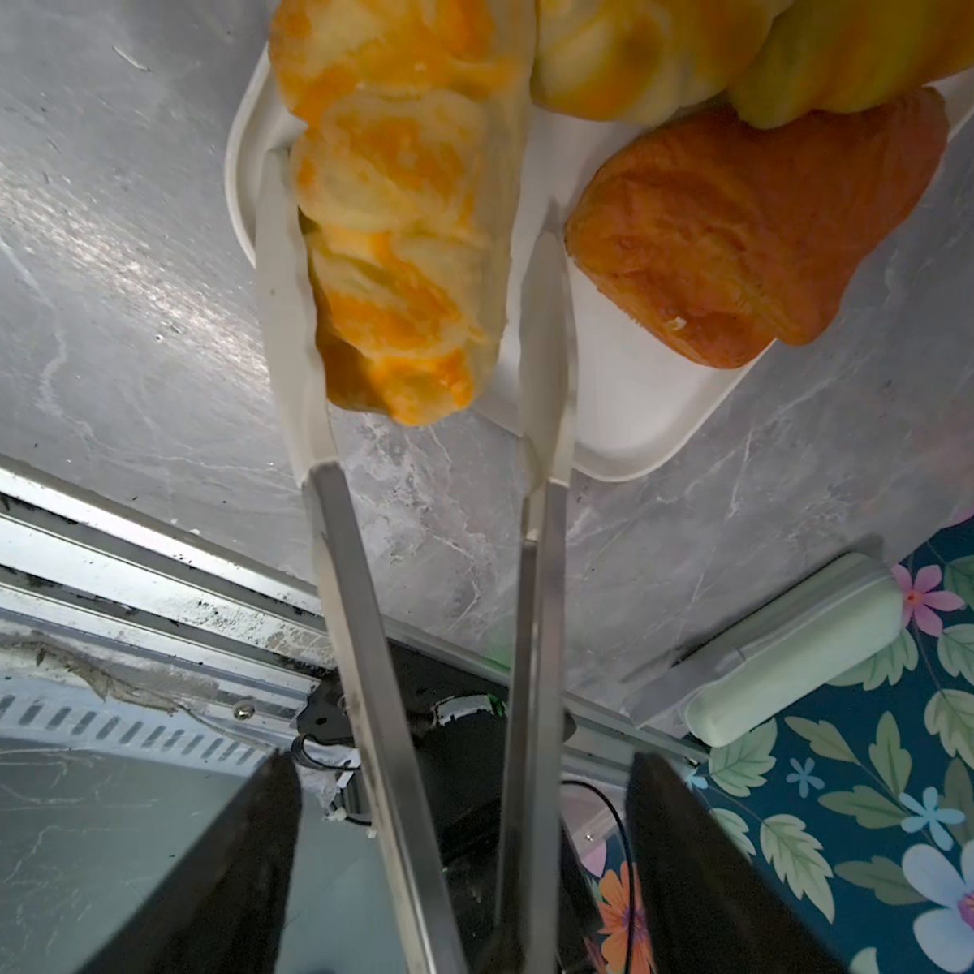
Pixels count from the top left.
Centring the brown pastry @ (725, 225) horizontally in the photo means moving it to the left.
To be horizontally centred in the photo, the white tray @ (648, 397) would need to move left.
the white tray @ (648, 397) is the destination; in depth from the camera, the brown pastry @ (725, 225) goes farther
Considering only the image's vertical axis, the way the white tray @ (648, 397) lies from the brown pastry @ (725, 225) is down.
